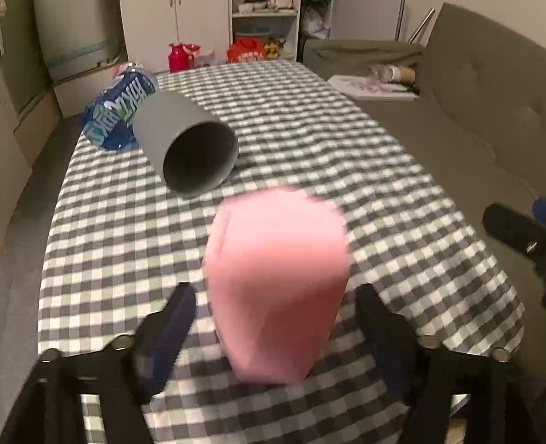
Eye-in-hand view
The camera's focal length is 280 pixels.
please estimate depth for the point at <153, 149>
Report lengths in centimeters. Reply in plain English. The camera is separated from the point at <153, 149> by 20.1 centimeters.
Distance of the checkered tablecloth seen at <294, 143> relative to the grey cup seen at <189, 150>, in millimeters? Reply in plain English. The distance of the grey cup seen at <189, 150> from the checkered tablecloth seen at <294, 143> is about 113 millimeters.
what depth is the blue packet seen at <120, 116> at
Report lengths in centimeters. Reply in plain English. The camera sees the blue packet seen at <120, 116> at a depth of 24.4 centimeters.
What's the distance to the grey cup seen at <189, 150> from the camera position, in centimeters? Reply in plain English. The depth of the grey cup seen at <189, 150> is 26.1 centimeters.
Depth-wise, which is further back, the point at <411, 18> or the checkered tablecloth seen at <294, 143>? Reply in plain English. Comparing the checkered tablecloth seen at <294, 143> and the point at <411, 18>, the more distant object is the point at <411, 18>.
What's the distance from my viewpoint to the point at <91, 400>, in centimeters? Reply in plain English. The distance from the camera to the point at <91, 400> is 12.0 centimeters.
